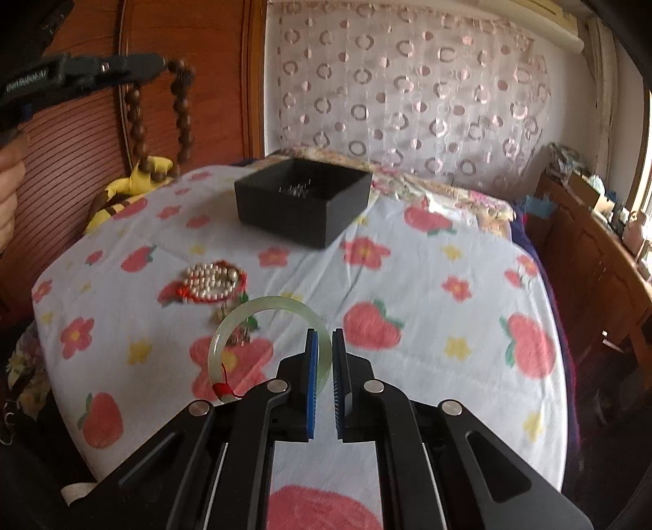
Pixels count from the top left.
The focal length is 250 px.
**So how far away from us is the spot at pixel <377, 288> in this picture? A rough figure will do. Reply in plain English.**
0.23 m, roughly.

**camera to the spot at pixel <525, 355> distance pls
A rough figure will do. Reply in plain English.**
Its depth is about 0.17 m.

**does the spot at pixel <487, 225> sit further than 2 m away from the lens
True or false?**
False.

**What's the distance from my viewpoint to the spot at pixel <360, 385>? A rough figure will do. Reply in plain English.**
0.08 m.

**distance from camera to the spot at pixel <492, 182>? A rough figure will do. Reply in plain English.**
1.60 m.

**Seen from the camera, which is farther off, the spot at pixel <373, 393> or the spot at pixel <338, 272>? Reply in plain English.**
My answer is the spot at pixel <338, 272>.

